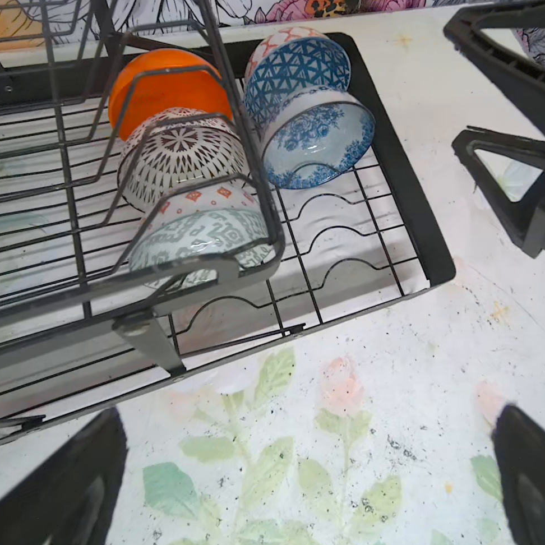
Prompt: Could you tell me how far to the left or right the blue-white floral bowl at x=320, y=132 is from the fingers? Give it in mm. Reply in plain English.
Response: Measured left/right from the fingertips, the blue-white floral bowl at x=320, y=132 sits 14 mm to the right.

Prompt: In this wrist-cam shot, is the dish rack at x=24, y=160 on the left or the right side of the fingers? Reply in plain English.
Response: Aligning the TCP with the dish rack at x=24, y=160 requires a shift to the left.

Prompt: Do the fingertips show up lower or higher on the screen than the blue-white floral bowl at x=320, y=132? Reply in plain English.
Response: In the shot, the fingertips appear lower than the blue-white floral bowl at x=320, y=132.

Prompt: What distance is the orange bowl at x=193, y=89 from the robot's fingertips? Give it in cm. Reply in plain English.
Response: The gap from the gripper tips to the orange bowl at x=193, y=89 is around 31.0 cm.

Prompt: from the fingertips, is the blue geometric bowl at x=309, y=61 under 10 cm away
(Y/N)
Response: N

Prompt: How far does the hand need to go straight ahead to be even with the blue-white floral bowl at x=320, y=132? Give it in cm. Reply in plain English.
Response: Depth-wise, along the approach, the blue-white floral bowl at x=320, y=132 lies in front of the fingers by 34.8 cm.

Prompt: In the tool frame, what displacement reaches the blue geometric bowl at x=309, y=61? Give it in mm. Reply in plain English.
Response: Measured from the fingertips in the gripper's frame, the blue geometric bowl at x=309, y=61 lies 2 mm to the right, 50 mm up and 322 mm forward.

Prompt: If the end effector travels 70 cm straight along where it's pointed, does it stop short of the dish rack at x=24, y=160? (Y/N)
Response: N

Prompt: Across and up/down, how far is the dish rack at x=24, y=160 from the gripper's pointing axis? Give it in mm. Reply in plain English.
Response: In the gripper's frame, pointing the fingers straight at the dish rack at x=24, y=160 calls for a shift of 280 mm to the left and 33 mm down.

